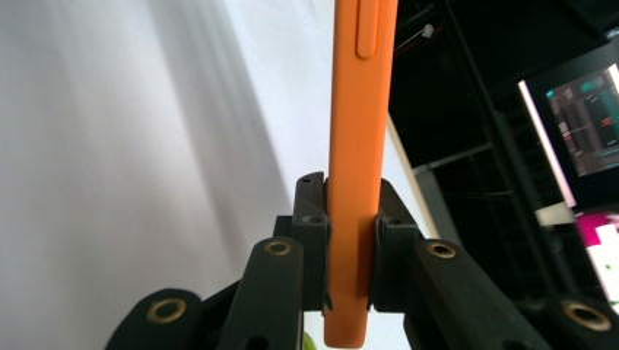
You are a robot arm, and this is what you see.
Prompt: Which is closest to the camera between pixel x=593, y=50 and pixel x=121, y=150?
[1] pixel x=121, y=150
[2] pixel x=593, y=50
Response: 1

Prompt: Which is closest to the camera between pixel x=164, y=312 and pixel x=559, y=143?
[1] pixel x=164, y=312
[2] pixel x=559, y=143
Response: 1

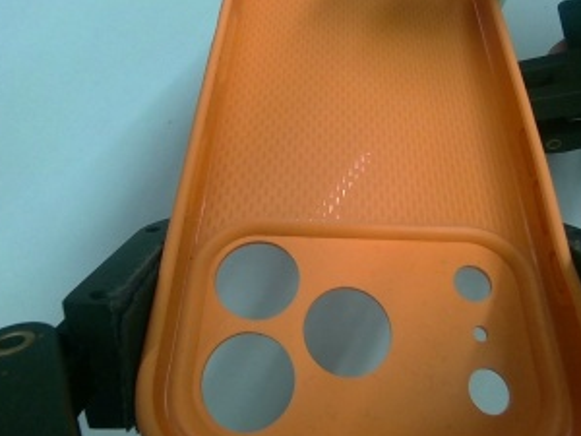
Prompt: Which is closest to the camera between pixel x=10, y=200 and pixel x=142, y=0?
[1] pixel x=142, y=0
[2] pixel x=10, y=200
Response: 2

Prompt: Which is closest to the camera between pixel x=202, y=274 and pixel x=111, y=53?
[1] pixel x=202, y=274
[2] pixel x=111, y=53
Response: 1

